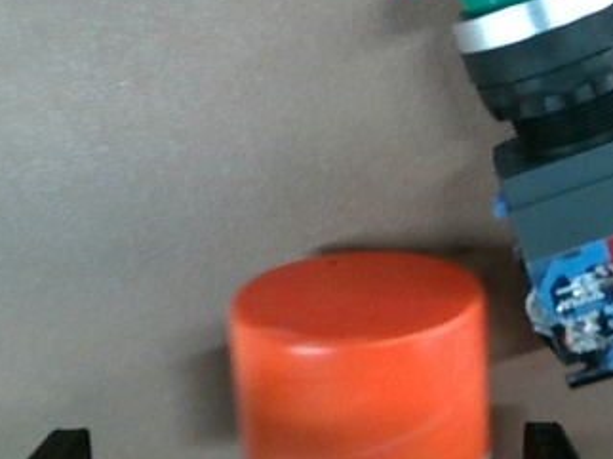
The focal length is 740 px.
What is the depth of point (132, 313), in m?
0.165
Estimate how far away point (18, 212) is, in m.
0.165
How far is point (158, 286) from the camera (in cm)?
16.3
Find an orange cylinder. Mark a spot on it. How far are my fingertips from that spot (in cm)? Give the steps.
Where the fingertips would meet: pixel (311, 443), depth ≈ 16.4 cm
Orange cylinder: pixel (358, 345), depth ≈ 11.5 cm
Forward = object depth − fingertip depth = 11.5 − 16.4 = -4.9 cm
Right of the fingertips ≈ 1.0 cm
Down from the fingertips ≈ -3.4 cm
Total distance = √(forward² + right² + down²) = √((-4.9)² + 1.0² + (-3.4)²) = 6.0 cm
